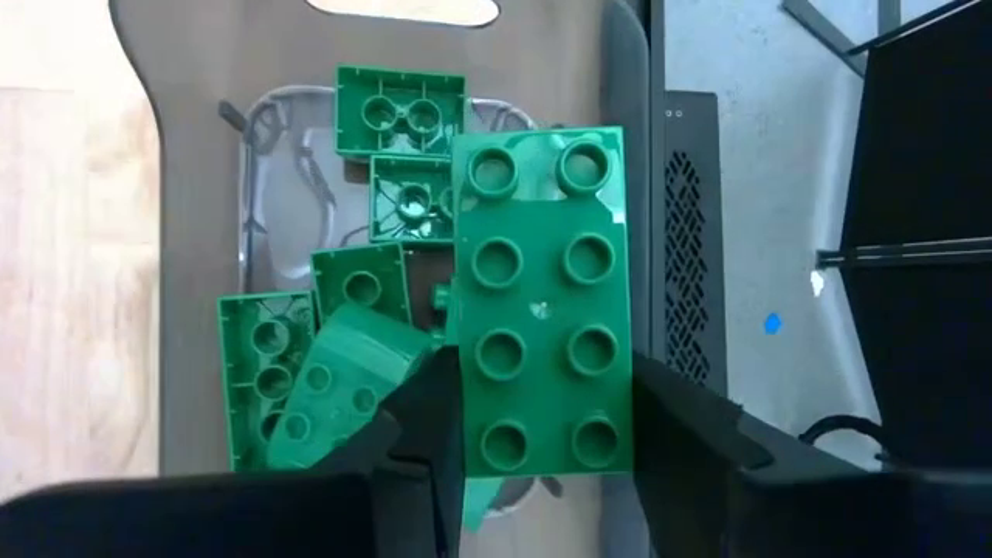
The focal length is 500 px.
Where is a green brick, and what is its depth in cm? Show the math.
Position in the image: (411, 192)
Opposite edges: (410, 241), (412, 158)
Apparent span = sqrt((412 - 410)**2 + (241 - 158)**2) = 83 px
Physical span ~ 3.0 cm
Depth = focal length * physical span / apparent span = 500 * 3.0 / 83 = 18.1 cm
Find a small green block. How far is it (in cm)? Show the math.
Position in the image: (397, 107)
Opposite edges: (336, 111), (463, 119)
Apparent span = sqrt((463 - 336)**2 + (119 - 111)**2) = 127 px
Physical span ~ 4.7 cm
Depth = focal length * physical span / apparent span = 500 * 4.7 / 127 = 18.5 cm
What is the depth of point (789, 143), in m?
1.239
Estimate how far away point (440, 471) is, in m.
0.067
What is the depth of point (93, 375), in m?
0.189
